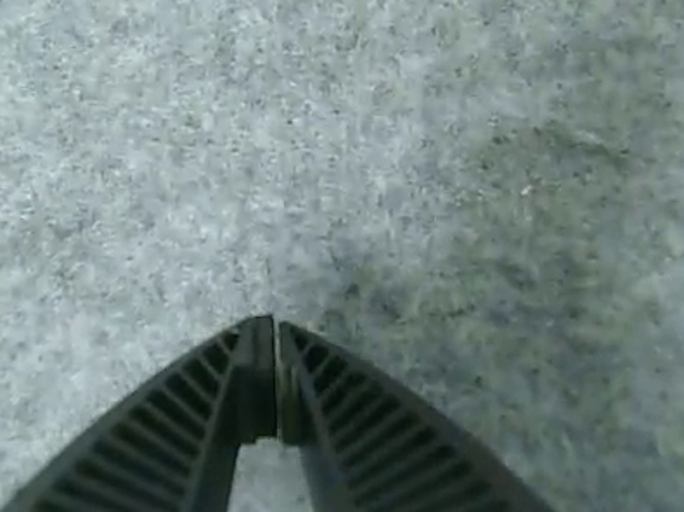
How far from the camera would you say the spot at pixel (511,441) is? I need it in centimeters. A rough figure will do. About 15 cm
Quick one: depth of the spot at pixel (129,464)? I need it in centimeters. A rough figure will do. About 10 cm
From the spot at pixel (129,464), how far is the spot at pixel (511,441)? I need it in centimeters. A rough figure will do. About 8 cm
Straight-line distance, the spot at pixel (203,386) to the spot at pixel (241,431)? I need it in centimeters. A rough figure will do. About 1 cm
